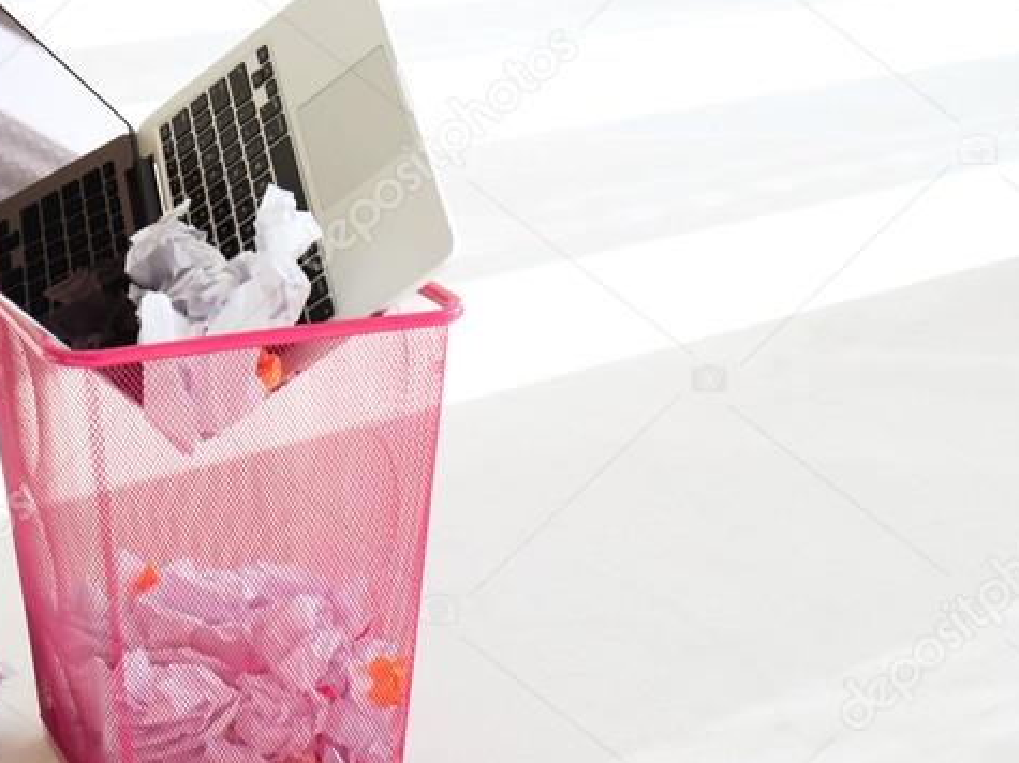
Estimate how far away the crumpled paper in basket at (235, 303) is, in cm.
156.8
